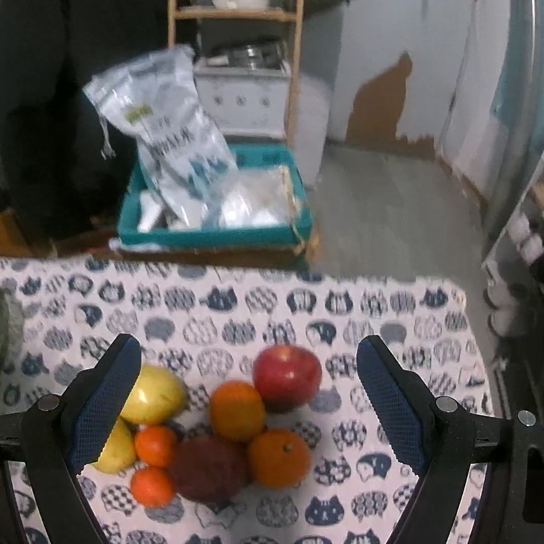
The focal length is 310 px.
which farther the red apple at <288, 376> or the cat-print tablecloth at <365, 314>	cat-print tablecloth
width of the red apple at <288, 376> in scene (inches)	2.8
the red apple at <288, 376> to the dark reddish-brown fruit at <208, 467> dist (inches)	4.6
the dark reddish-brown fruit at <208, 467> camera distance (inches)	8.8
